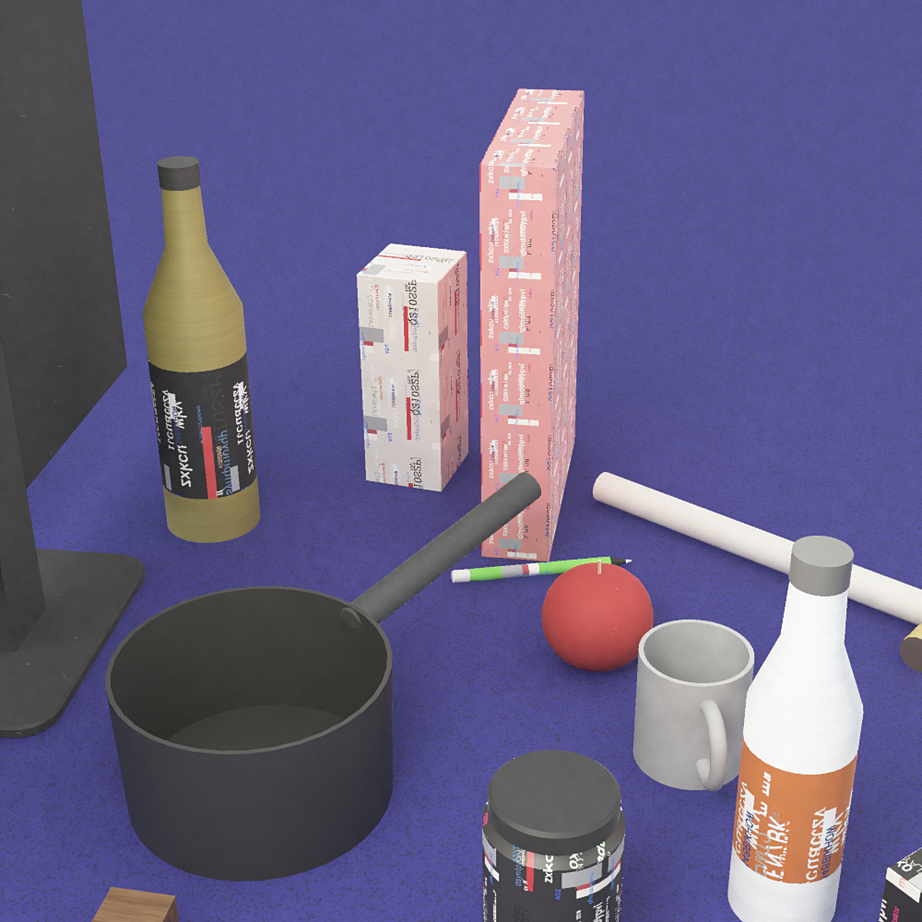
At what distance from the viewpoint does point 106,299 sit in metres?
1.265

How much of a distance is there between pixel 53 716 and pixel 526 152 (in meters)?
0.502

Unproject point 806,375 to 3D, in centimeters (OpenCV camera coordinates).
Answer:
(33.8, -8.3, 147.8)

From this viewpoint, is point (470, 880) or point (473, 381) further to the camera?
point (473, 381)

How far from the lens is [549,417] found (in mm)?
1120

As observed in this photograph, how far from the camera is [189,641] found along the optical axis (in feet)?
3.194

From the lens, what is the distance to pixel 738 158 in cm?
211.7

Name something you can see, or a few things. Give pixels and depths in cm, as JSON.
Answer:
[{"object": "mug", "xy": [691, 712], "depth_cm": 91.4}, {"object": "bottle", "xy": [798, 750], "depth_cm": 77.2}]

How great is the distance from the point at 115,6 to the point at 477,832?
100.82 inches

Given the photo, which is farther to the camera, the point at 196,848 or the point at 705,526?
the point at 705,526

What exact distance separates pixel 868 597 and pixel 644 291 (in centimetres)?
64.6

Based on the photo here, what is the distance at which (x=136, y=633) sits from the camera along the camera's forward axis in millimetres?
934

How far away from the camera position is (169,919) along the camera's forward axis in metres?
0.808

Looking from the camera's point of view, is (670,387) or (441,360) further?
(670,387)

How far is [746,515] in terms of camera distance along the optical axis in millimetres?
1240

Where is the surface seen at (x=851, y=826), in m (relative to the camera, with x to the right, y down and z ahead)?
(0.235, 0.220, 0.911)

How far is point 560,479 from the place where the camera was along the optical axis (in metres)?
1.232

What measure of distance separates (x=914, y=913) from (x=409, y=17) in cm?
247.1
